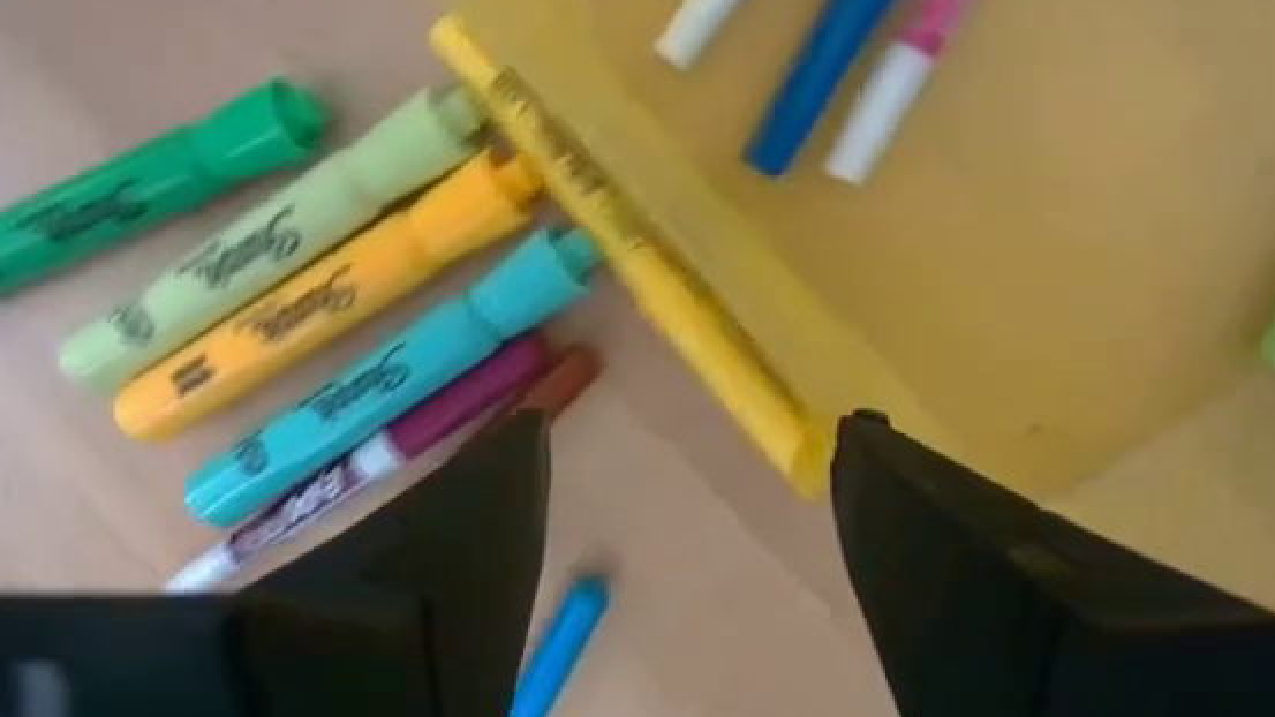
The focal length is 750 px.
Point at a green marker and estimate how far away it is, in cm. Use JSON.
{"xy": [109, 194], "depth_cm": 17.4}
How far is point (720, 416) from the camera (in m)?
0.191
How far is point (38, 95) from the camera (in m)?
0.187
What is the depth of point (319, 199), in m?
0.170
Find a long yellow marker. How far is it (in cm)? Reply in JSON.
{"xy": [628, 263], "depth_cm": 17.4}
